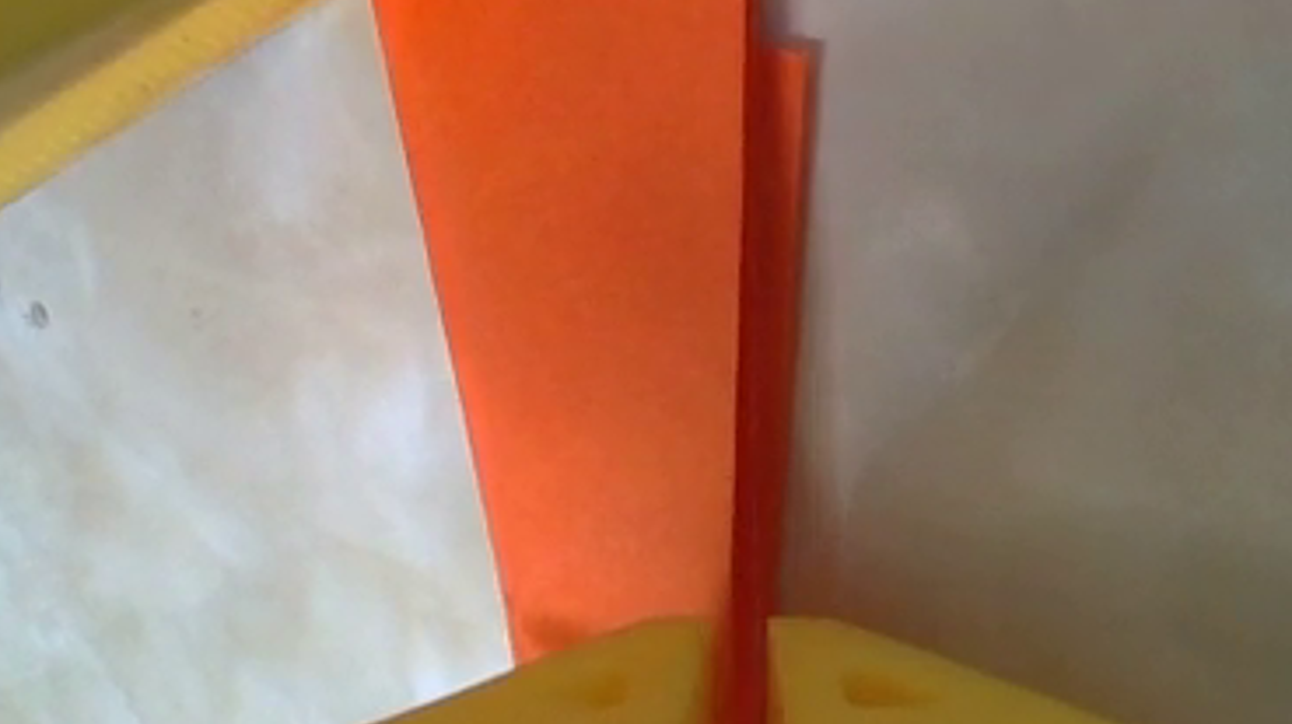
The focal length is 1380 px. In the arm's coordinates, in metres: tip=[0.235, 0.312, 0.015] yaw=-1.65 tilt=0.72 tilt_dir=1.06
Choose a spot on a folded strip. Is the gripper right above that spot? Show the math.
Folded strip: pixel (610, 257)
Where the gripper would land: (774, 659)
Gap right in the picture ~ -0.014 m
Gap up in the picture ~ 0.027 m
Picture right, in the arm's axes = (cos(yaw), sin(yaw)) = (cos(-1.65), sin(-1.65)) = (-0.079, -0.997)
Picture up, in the arm's axes = (-sin(yaw), cos(yaw)) = (0.997, -0.079)
Move = gap right * picture right + gap up * picture up = -0.014 * (-0.079, -0.997) + 0.027 * (0.997, -0.079) = (0.028, 0.012) m
Goal = tip + move = (0.235, 0.312) + (0.028, 0.012) = (0.263, 0.324) m
Length of the move = sqrt(0.028**2 + 0.012**2) = 0.030 m
Lined up (within 0.02 m)? 0.030 >= 0.02, so no
